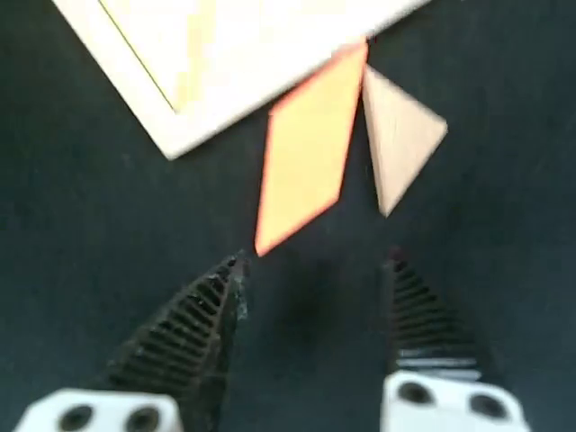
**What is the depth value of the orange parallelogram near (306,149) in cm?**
13.9 cm.

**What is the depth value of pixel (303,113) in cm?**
13.4 cm.

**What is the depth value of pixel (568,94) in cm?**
14.6 cm.

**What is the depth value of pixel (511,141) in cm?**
15.0 cm.

